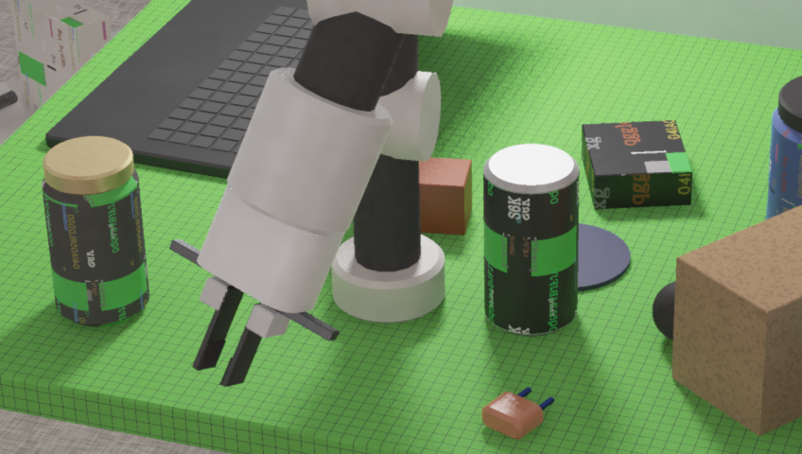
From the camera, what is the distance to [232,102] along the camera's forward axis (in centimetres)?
194.2

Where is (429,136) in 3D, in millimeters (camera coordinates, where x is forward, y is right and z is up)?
(1621, 20, 62)

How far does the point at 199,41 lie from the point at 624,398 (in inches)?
24.99

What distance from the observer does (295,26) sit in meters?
2.067

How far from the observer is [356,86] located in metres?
1.252

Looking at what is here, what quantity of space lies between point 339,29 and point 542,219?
1.268ft

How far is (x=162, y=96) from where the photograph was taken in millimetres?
1958

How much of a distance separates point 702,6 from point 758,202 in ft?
0.968

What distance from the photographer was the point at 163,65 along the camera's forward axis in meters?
2.007

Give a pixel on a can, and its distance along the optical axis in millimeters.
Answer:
[531, 239], 1603 millimeters

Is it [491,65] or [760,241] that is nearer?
[760,241]

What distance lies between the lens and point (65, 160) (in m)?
1.630

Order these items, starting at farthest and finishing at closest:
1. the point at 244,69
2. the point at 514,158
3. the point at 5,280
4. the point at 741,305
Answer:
the point at 244,69 > the point at 5,280 > the point at 514,158 > the point at 741,305

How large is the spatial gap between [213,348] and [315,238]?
0.098 m

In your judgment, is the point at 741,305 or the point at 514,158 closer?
the point at 741,305

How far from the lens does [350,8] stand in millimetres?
1240

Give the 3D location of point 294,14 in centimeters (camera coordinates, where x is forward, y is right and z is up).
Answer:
(208.7, -9.4, 18.9)

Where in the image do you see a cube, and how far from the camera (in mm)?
(445, 195), 1755 mm

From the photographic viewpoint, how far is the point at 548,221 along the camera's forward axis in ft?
5.242
